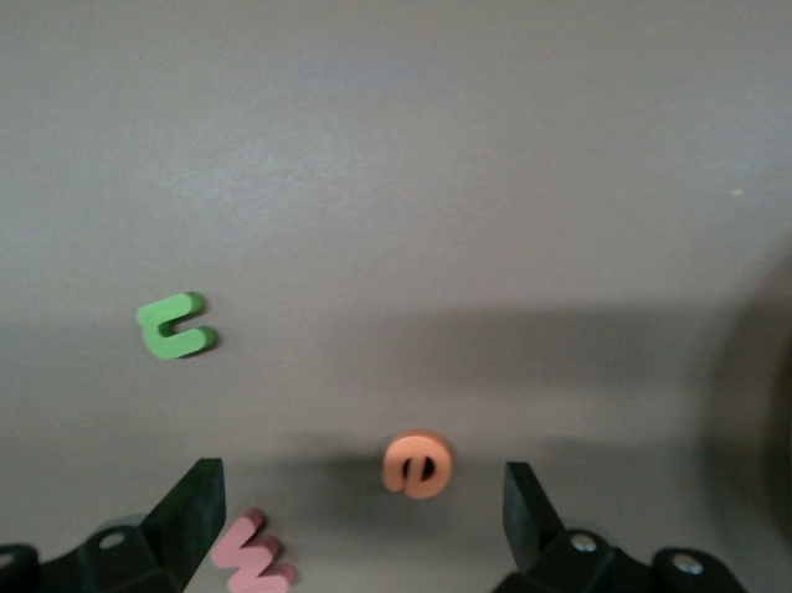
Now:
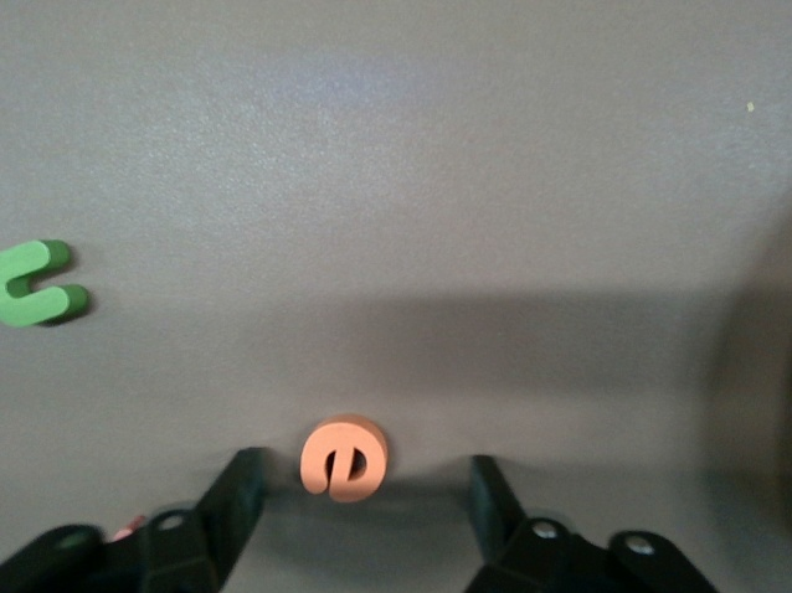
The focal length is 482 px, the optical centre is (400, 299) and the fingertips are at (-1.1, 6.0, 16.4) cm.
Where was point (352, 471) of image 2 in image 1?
[424, 473]
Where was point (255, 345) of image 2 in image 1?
[340, 365]
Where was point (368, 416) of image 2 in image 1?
[434, 429]
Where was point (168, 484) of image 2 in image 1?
[288, 484]
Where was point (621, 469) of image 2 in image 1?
[636, 466]
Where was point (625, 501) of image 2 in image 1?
[639, 494]
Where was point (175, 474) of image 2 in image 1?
[291, 476]
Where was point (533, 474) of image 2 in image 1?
[565, 471]
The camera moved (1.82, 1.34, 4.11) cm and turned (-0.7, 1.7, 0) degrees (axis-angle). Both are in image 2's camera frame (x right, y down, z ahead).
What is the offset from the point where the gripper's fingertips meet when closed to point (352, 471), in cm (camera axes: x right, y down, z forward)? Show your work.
Same point in image 1: (424, 473)
Lens distortion: small
Corrected for the turn = (424, 473) rotated by (0.7, -1.7, 0) degrees = (410, 466)
Disparity in x = 410 - 352 = 58 px
Pixels from centre = 410 - 400 = 10 px
Depth = (focal length × move right - pixels from centre × move ahead) / disparity = (482 × 1.82 - 10 × 4.11) / 58 = (877.24 - 41.1) / 58 = 836.14 / 58 = 14.4 cm
Right of the camera = (x - centre x) × depth / focal length = (352 - 400) × 14.4 / 482 = -1.4 cm
Down from the camera = (y - centre y) × depth / focal length = (471 - 299) × 14.4 / 482 = 5.1 cm
Offset = (right, down, depth) - fingertips = (-1.4, 5.1, 14.4) - (-1.1, 6.0, 16.4) = (-0.3, -0.9, -2.0) cm
Is that point where the fingertips would close? maybe
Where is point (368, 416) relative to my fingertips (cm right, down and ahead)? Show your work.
Same point in image 1: (434, 429)
Lens distortion: small
Corrected for the turn = (434, 429) rotated by (0.7, -1.7, 0) degrees = (420, 422)
Disparity in x = 420 - 368 = 52 px
Pixels from centre = 420 - 400 = 20 px
Depth = (focal length × move right - pixels from centre × move ahead) / disparity = (482 × 1.82 - 20 × 4.11) / 52 = (877.24 - 82.2) / 52 = 795.04 / 52 = 15.3 cm
Right of the camera = (x - centre x) × depth / focal length = (368 - 400) × 15.3 / 482 = -1.0 cm
Down from the camera = (y - centre y) × depth / focal length = (416 - 299) × 15.3 / 482 = 3.7 cm
Offset = (right, down, depth) - fingertips = (-1.0, 3.7, 15.3) - (-1.1, 6.0, 16.4) = (0.1, -2.3, -1.1) cm
Is that point where the fingertips would close? no
